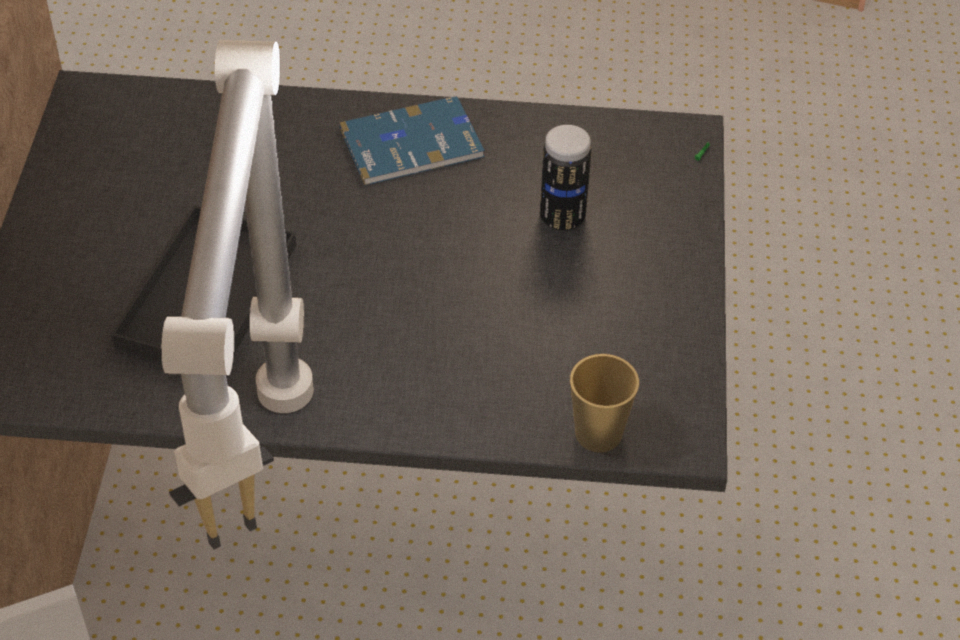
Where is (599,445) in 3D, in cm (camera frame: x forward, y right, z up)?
(214.2, 15.0, -15.7)

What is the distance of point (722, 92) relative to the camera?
3.736 metres

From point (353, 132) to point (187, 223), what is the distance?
0.968ft

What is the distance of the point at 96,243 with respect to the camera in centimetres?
237.8

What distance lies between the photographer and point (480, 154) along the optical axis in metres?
2.497

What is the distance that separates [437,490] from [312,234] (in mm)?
787

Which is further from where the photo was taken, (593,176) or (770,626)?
(770,626)

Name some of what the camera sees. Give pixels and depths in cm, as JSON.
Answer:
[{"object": "book", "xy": [411, 140], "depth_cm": 250.3}, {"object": "cup", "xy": [606, 390], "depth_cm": 215.8}]

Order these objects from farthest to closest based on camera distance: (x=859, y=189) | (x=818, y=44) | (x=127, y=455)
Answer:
(x=818, y=44)
(x=859, y=189)
(x=127, y=455)

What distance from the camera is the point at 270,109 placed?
1.829 m

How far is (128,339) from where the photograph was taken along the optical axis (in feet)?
7.323

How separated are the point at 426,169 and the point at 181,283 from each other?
400 mm

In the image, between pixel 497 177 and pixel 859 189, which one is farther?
pixel 859 189

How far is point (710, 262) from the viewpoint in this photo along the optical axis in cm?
237.1

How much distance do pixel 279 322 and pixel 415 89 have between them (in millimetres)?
1733

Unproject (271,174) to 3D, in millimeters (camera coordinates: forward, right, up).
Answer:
(1891, -231, 161)

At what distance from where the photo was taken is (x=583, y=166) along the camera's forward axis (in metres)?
2.316

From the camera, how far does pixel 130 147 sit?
2.504m
